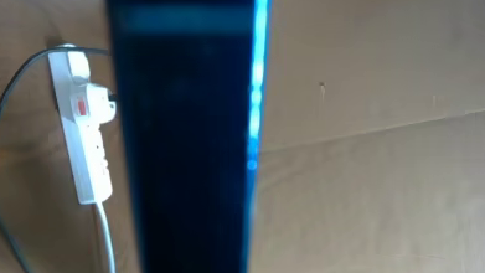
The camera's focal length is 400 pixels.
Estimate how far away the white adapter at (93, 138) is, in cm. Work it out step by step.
True size ≈ 19.4 cm
Edge pixels: (74, 52), (106, 197)
Apparent size = √((106 - 74)² + (197 - 52)²) = 148 px
Depth = focal length × true size / apparent size = 400 × 19.4 / 148 = 52.4 cm
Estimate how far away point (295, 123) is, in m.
0.88
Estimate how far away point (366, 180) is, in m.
0.86
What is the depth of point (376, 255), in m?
0.87
